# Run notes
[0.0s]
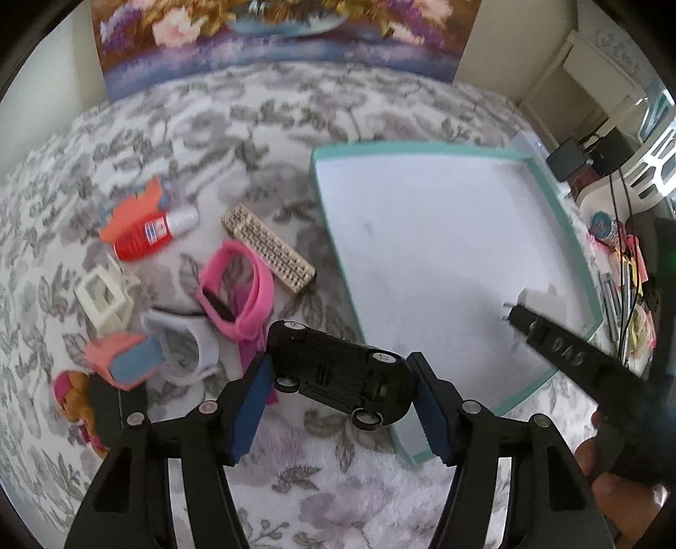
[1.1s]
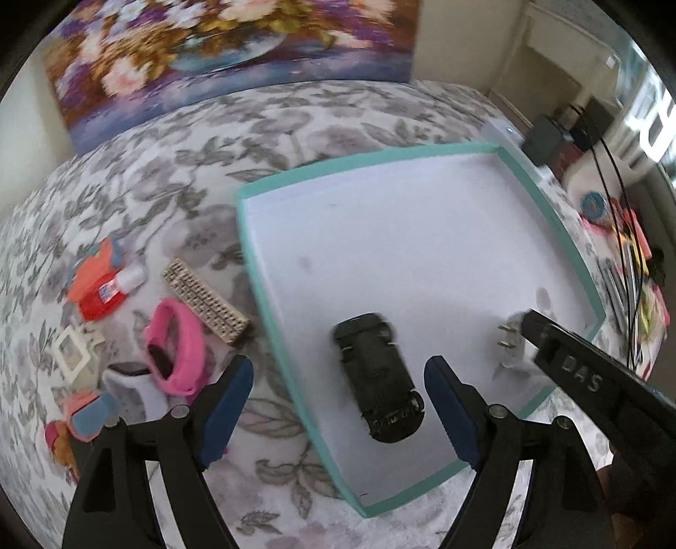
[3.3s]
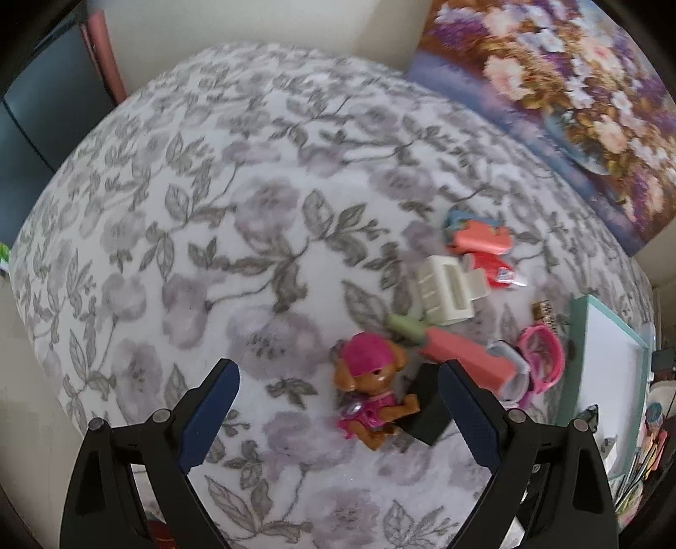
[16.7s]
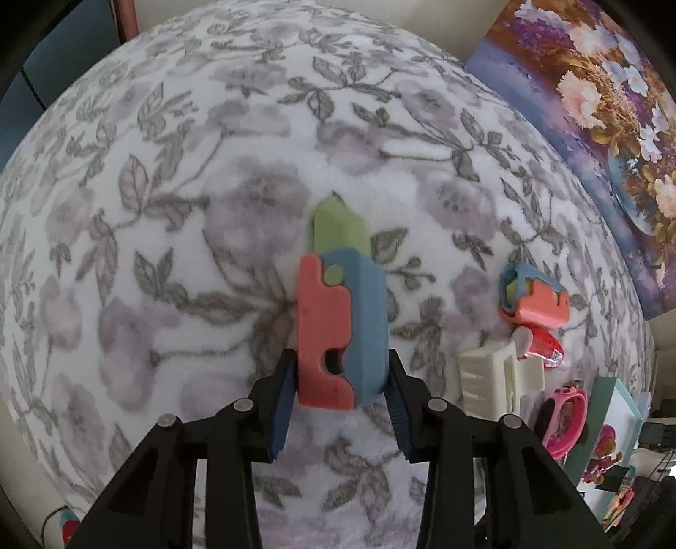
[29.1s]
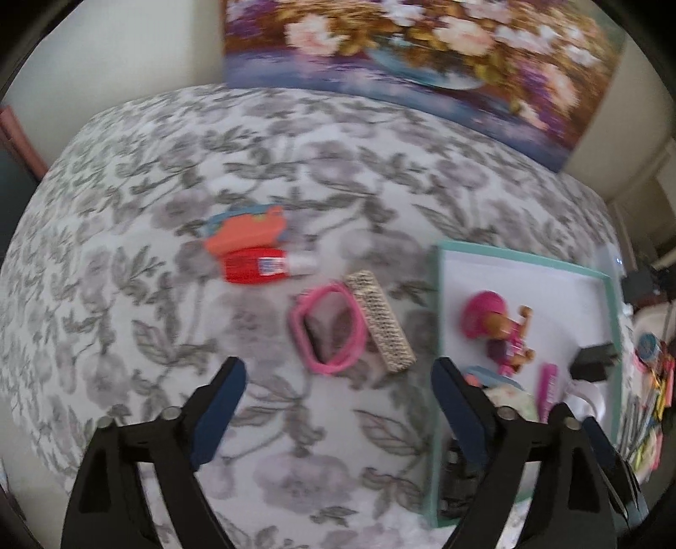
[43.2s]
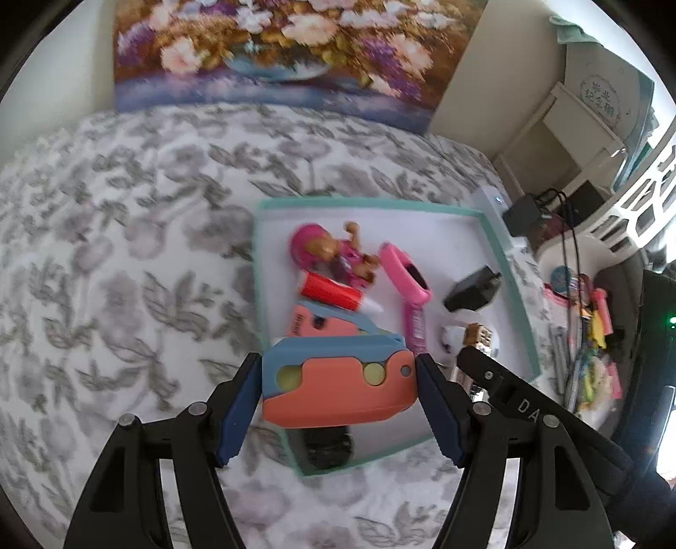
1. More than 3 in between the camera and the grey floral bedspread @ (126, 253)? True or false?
true
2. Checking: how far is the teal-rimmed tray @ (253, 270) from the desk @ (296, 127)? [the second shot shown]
8 in
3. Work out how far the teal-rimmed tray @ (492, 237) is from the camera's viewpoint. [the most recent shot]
12 in
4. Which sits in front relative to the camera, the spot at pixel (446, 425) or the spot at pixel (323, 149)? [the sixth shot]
the spot at pixel (446, 425)
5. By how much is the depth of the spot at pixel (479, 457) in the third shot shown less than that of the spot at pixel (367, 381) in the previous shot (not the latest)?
5 in
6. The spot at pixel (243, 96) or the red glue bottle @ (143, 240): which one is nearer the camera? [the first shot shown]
the red glue bottle @ (143, 240)
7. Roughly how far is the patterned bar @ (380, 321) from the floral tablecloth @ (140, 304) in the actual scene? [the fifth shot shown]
9 in
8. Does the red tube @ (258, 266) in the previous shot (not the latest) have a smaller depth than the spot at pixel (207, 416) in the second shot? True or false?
false
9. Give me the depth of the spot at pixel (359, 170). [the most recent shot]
12 in
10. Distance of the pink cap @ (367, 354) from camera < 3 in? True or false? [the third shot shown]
false
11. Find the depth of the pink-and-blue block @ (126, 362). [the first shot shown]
4 in
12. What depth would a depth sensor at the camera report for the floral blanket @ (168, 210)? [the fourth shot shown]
5 in
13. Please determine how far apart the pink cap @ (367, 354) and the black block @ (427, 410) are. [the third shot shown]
2 in
